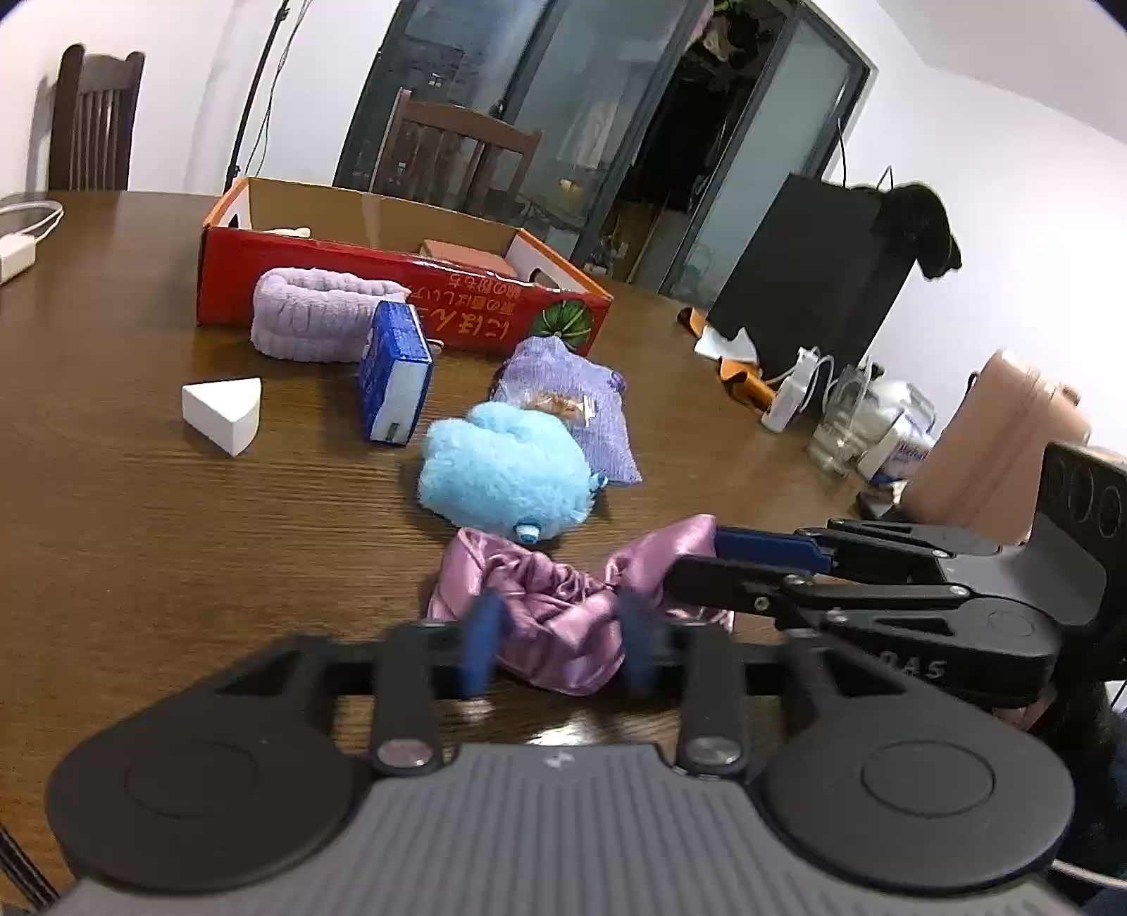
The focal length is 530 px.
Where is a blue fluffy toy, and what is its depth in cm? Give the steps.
Pixel: (506, 472)
Opposite edges: (423, 448), (594, 494)
Span in the image = sqrt((594 - 423)^2 + (494 - 448)^2) = 177 px
Physical span ≈ 8.6 cm
Distance from the camera = focal length * physical span / span in the image = 530 * 8.6 / 177 = 25.8 cm
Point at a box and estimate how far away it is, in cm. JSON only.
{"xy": [467, 319], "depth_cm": 38.1}
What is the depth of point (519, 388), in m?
0.323
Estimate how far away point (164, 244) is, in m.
0.371
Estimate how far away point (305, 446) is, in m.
0.246
